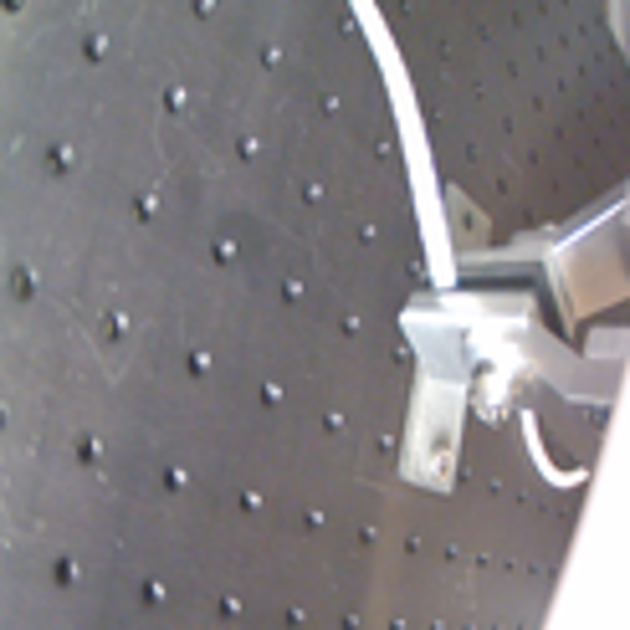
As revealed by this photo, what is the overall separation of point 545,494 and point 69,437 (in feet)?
0.751

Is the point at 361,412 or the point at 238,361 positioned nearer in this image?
the point at 238,361

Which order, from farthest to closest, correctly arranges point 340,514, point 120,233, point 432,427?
point 432,427 → point 340,514 → point 120,233

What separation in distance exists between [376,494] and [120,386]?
9.4 centimetres

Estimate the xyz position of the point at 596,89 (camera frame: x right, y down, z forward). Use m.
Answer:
(0.180, -0.108, 0.308)

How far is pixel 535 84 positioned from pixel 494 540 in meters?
0.172

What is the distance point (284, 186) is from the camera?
0.536ft

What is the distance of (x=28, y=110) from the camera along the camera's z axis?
118 mm

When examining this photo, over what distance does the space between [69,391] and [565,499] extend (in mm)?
257

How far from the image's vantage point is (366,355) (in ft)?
0.599

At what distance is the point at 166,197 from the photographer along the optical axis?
140mm

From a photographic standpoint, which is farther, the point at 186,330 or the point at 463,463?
the point at 463,463

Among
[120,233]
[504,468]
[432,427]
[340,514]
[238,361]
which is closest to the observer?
[120,233]

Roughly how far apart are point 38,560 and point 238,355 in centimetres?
6.9

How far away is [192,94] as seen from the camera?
14.5cm

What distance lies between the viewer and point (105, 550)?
128 mm

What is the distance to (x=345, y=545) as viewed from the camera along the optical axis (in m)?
0.176

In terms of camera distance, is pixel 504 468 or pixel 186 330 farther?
pixel 504 468

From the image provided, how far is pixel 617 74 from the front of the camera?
13.17 inches

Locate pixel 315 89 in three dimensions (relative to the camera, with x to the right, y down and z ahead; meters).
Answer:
(0.000, -0.055, 0.171)

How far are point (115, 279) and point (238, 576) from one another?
73 millimetres

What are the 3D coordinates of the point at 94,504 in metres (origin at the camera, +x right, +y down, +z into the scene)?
(-0.056, 0.036, 0.127)

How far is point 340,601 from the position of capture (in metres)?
0.175
